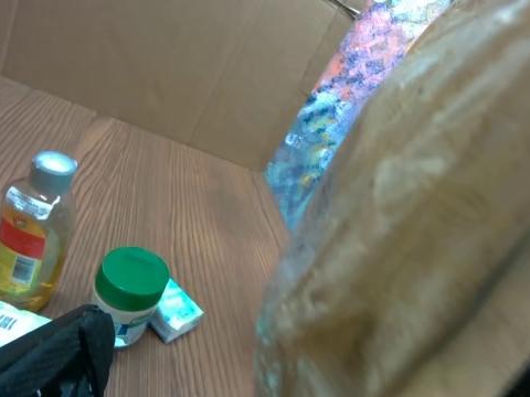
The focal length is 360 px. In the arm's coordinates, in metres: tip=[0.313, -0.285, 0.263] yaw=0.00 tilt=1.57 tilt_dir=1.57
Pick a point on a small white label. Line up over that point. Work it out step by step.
Small white label: at (30, 205)
Spot straight below the gripper: below the image
Error right in the image ≈ -0.150 m
Error up in the image ≈ 0.186 m
Image right, in the arm's axes = (cos(yaw), sin(yaw)) = (cos(0.00), sin(0.00)) = (1.000, 0.000)
Image up, in the arm's axes = (-sin(yaw), cos(yaw)) = (0.000, 1.000)
Move = error right * image right + error up * image up = -0.150 * (1.000, 0.000) + 0.186 * (0.000, 1.000) = (-0.150, 0.186) m
Target = tip + move = (0.313, -0.285) + (-0.150, 0.186) = (0.163, -0.099) m
Length of the move = sqrt((-0.150)^2 + 0.186^2) = 0.239 m
Lined up already (within 0.02 m)? 0.239 >= 0.02, so no
